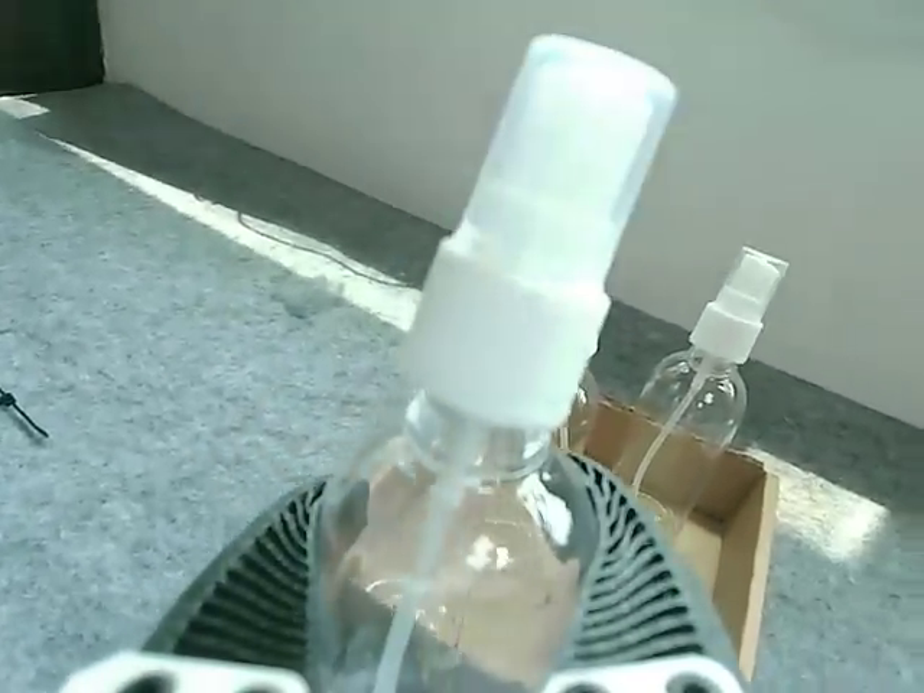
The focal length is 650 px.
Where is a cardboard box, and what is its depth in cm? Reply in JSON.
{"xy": [726, 537], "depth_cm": 30.6}
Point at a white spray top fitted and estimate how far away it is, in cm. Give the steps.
Location: (514, 303)
Edge pixels: (467, 209), (612, 257)
Size in pixels = √((612 - 467)² + (257 - 209)²) = 153 px
Real size ≈ 1.9 cm
Distance = focal length · real size / size in pixels = 650 · 1.9 / 153 = 8.1 cm
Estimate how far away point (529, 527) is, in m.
0.092
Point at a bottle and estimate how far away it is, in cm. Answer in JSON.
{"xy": [690, 404], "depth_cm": 26.1}
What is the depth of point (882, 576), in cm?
31.7
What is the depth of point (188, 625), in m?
0.077
